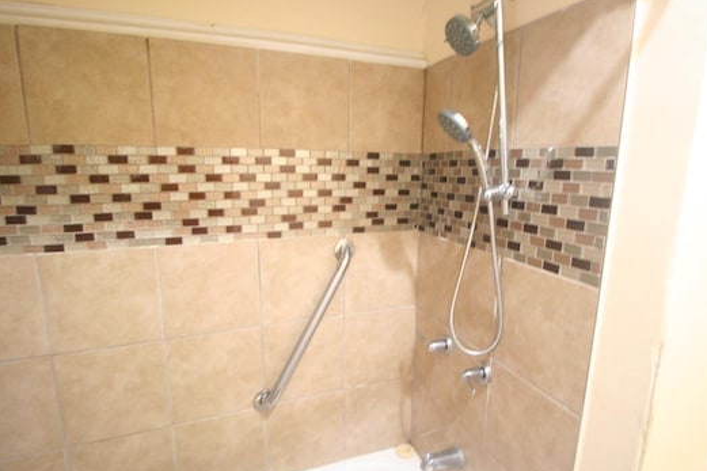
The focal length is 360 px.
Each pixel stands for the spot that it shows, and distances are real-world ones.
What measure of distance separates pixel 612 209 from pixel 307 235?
79cm

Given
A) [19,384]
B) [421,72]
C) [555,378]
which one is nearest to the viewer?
[555,378]

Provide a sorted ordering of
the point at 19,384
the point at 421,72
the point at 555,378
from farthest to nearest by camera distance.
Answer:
1. the point at 421,72
2. the point at 19,384
3. the point at 555,378

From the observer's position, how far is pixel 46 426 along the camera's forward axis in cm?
97

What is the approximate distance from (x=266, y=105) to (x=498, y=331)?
88cm

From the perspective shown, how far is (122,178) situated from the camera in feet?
3.15

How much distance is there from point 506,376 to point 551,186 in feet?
1.58

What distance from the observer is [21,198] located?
89cm

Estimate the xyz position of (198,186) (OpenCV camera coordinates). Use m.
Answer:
(-0.44, -0.14, 1.03)

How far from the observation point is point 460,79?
105 cm

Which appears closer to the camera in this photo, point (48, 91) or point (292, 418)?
point (48, 91)

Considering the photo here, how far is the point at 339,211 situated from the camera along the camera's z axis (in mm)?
1191

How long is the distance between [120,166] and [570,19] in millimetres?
1092

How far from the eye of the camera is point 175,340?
3.49 ft

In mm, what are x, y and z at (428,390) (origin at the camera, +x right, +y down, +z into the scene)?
(263, 548, 1277)

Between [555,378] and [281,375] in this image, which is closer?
[555,378]

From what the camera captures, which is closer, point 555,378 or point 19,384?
point 555,378

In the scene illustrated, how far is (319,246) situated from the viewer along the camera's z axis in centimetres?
118

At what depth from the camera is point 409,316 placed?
1345mm

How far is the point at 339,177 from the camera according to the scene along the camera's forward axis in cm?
117

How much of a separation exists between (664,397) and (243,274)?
3.32ft

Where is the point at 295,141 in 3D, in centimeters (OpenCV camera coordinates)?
(-18, -28, 111)

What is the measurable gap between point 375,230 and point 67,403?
1.03m
